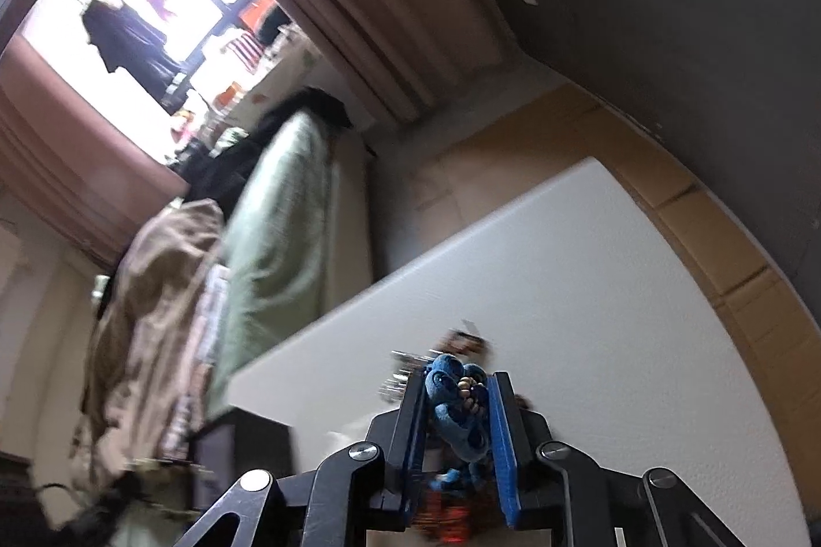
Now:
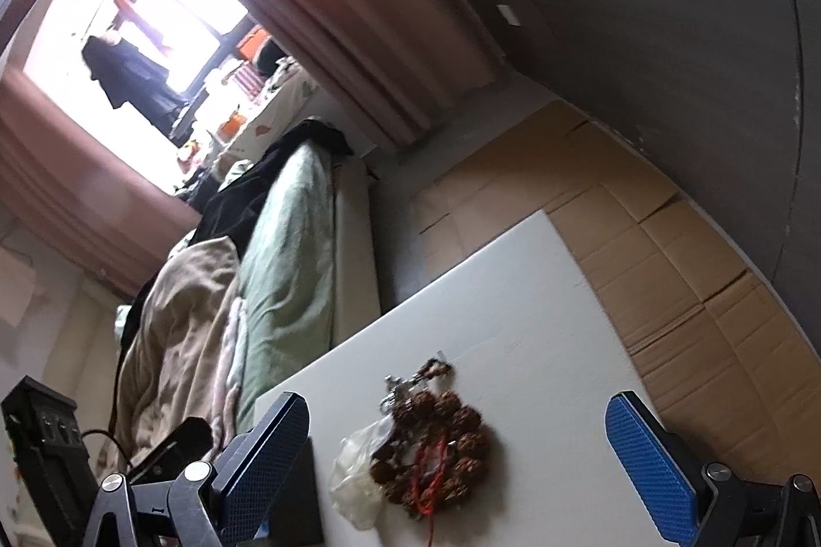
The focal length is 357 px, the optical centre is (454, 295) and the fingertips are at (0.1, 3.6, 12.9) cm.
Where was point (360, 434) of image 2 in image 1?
[354, 427]
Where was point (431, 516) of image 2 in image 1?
[461, 544]
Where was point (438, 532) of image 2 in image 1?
out of view
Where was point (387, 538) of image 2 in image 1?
out of view
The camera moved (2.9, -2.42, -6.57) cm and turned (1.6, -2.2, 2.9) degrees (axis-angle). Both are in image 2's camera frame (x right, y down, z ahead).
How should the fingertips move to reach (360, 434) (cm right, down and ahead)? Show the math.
Same point in image 1: (354, 427)
Lens distortion: too large to triangulate
Estimated depth ~ 27.2 cm
Right of the camera ~ -7.8 cm
Down from the camera ~ 11.5 cm
From the fingertips = (right, down, depth) - fingertips = (-7.8, 11.5, 27.2) - (0.1, 3.6, 12.9) = (-7.9, 7.9, 14.3) cm
Is that point where the fingertips would close? no
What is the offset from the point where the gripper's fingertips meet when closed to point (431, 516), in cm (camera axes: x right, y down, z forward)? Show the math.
Same point in image 1: (461, 544)
Lens distortion: too large to triangulate
Estimated depth ~ 19.6 cm
Right of the camera ~ -1.5 cm
Down from the camera ~ 14.1 cm
From the fingertips = (right, down, depth) - fingertips = (-1.5, 14.1, 19.6) - (0.1, 3.6, 12.9) = (-1.6, 10.5, 6.7) cm
Is that point where the fingertips would close? no
